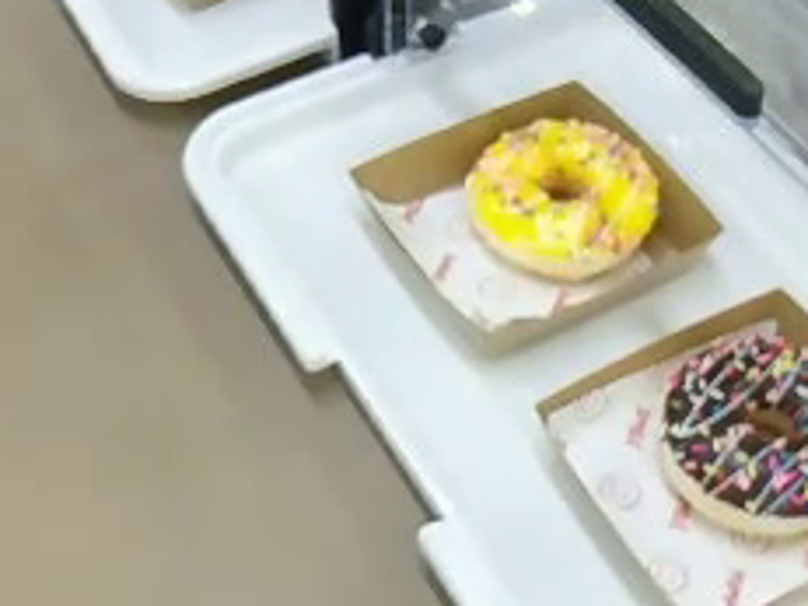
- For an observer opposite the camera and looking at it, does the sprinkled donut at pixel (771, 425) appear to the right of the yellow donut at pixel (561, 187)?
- no
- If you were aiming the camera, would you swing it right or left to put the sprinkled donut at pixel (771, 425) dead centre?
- right
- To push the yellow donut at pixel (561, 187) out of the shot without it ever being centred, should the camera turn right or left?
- left
